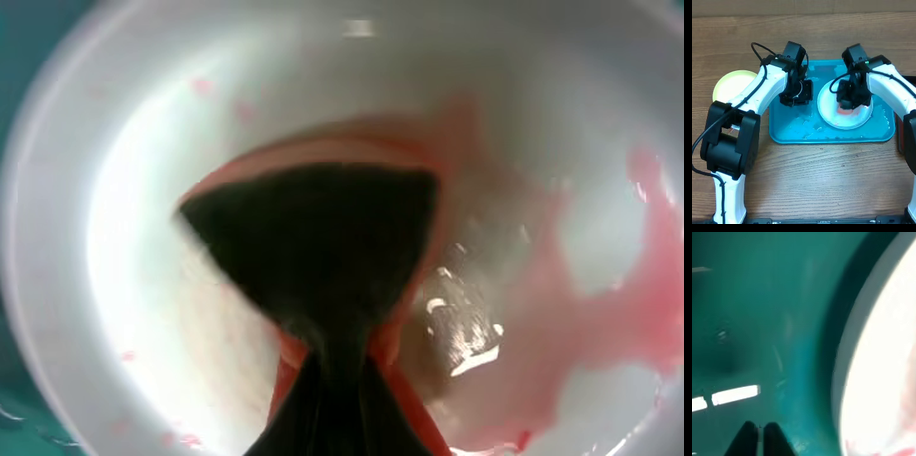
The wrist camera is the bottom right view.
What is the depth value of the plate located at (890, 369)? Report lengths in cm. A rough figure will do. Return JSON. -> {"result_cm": 14}
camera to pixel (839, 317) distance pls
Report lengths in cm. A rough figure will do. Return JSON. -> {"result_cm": 12}
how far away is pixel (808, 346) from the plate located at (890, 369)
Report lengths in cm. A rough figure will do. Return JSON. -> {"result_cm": 5}
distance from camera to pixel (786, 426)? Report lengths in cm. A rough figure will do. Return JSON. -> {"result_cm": 13}
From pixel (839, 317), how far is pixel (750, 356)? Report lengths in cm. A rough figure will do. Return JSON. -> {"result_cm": 4}
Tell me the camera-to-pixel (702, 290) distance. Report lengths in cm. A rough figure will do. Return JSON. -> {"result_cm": 9}
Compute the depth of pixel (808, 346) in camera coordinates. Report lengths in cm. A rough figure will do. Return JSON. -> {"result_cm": 12}
